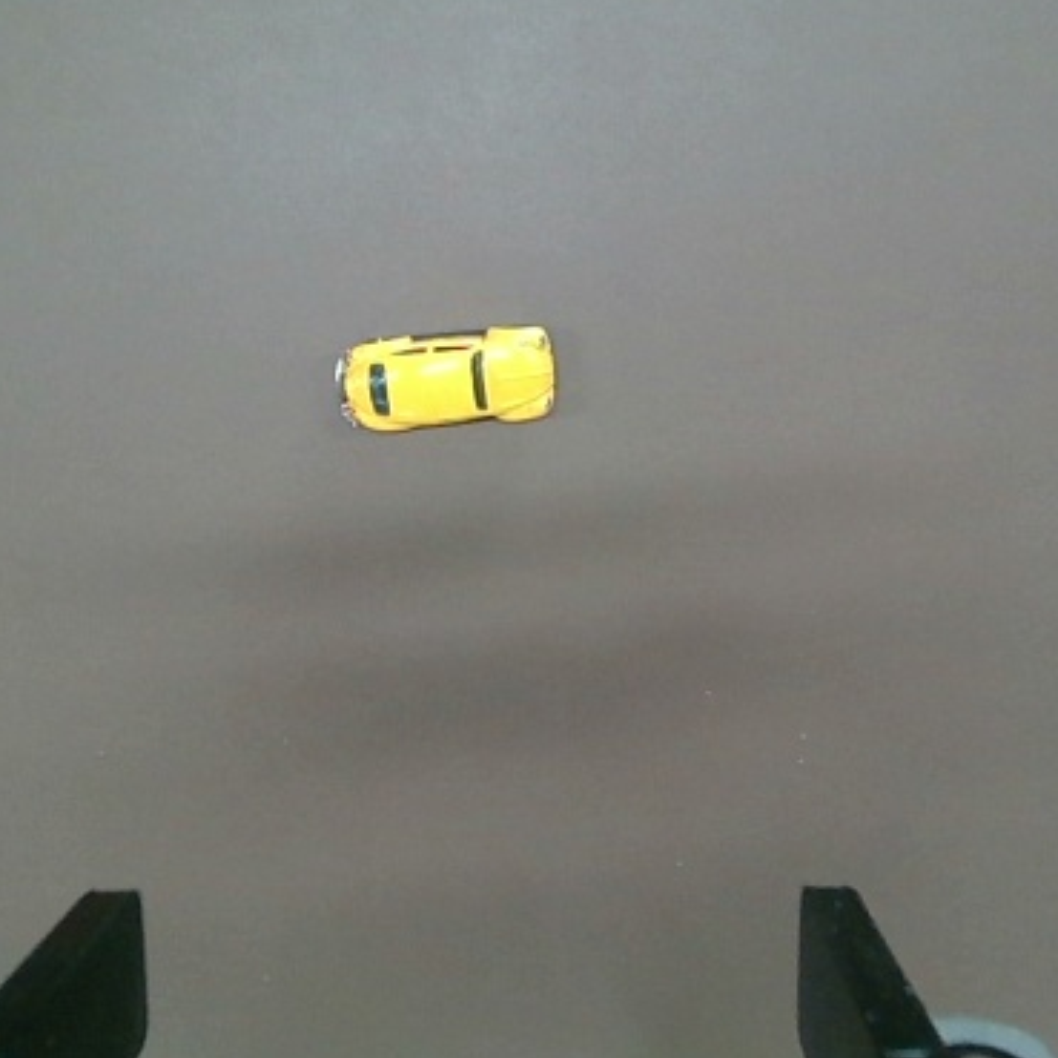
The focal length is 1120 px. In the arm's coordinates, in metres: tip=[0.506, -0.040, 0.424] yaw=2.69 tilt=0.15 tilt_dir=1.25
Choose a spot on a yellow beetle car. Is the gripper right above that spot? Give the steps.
Yellow beetle car: pixel (468, 374)
Spot straight below the gripper: (507, 413)
Offset right in the picture ≈ -0.019 m
Offset up in the picture ≈ 0.022 m
Picture right, in the arm's axes = (cos(yaw), sin(yaw)) = (cos(2.69), sin(2.69)) = (-0.900, 0.436)
Picture up, in the arm's axes = (-sin(yaw), cos(yaw)) = (-0.436, -0.900)
Move = offset right × picture right + offset up × picture up = -0.019 × (-0.900, 0.436) + 0.022 × (-0.436, -0.900) = (0.008, -0.028) m
New position = tip + move = (0.506, -0.040) + (0.008, -0.028) = (0.514, -0.068) m
Distance to move = √(0.008² + (-0.028)²) = 0.029 m
Lined up (within 0.02 m)? 0.029 ≥ 0.02, so no
